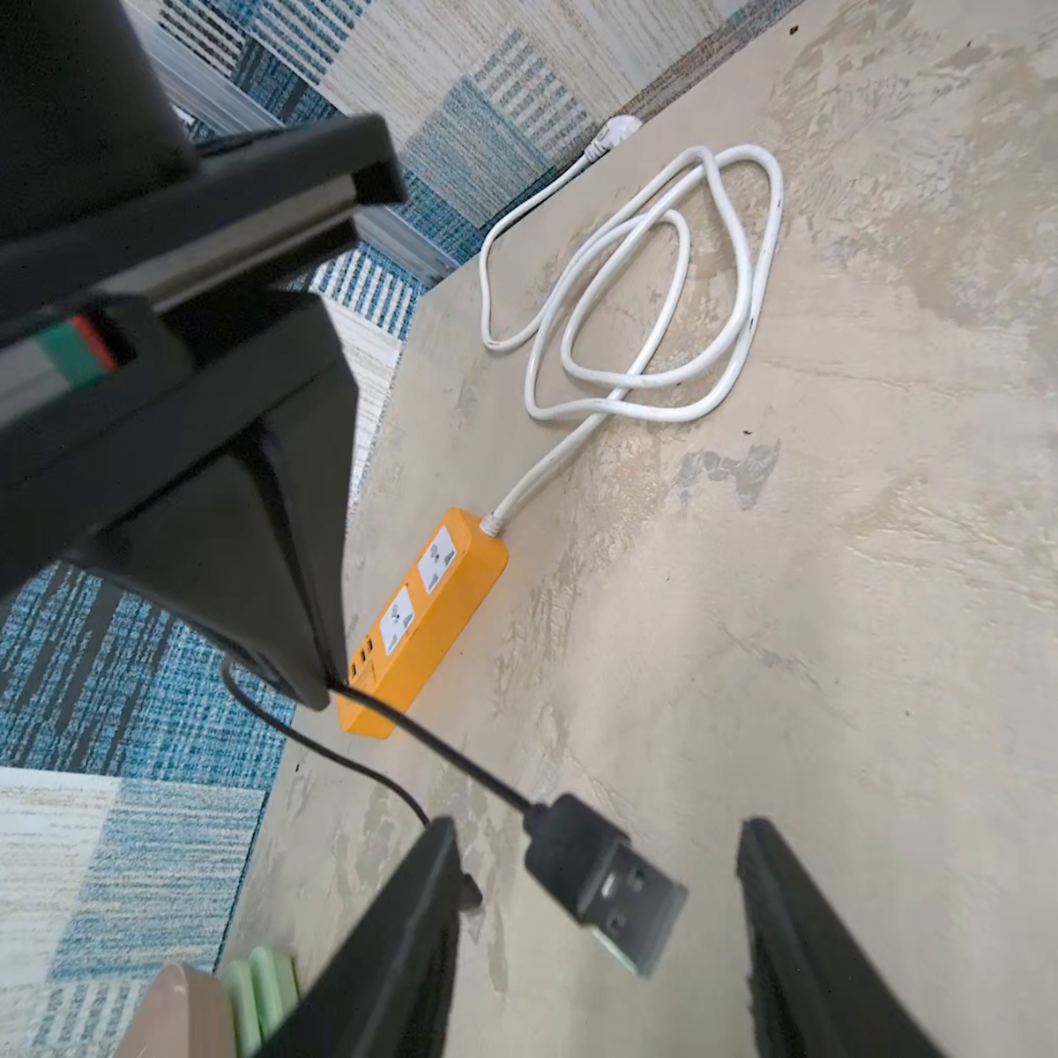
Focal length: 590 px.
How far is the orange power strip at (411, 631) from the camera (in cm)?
37.5
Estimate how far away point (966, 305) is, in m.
0.238
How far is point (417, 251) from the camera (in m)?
0.716
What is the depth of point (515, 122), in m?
0.581
